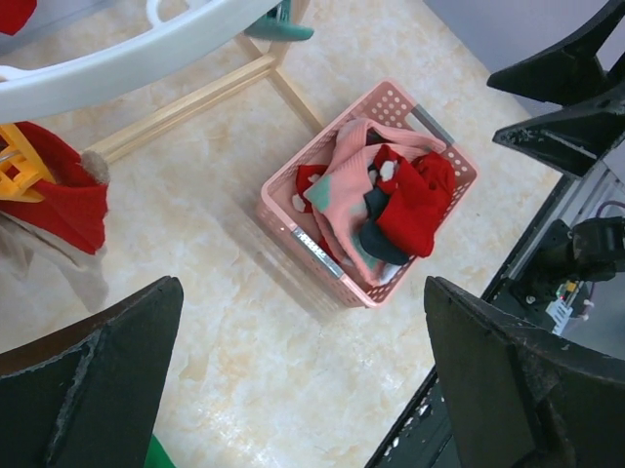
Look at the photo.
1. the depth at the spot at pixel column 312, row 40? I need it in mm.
714 millimeters
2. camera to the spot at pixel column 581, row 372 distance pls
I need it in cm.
6.9 centimeters
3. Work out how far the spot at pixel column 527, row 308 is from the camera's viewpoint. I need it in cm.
69.5 centimeters
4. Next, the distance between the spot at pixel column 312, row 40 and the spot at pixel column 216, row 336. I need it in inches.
20.1 inches
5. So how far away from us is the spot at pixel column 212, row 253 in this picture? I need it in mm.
548 millimeters
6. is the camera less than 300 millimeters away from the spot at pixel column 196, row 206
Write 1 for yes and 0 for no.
0
